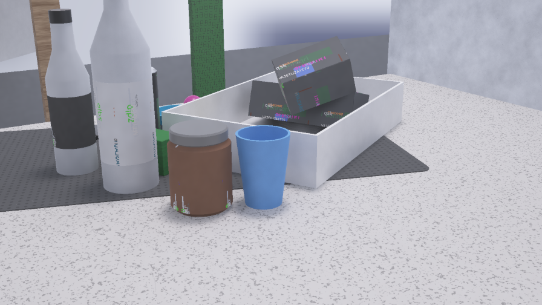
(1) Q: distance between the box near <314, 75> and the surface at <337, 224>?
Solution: ~311 millimeters
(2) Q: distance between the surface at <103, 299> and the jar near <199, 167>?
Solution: ~202 millimeters
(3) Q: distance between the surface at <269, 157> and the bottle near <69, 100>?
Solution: ~307 millimeters
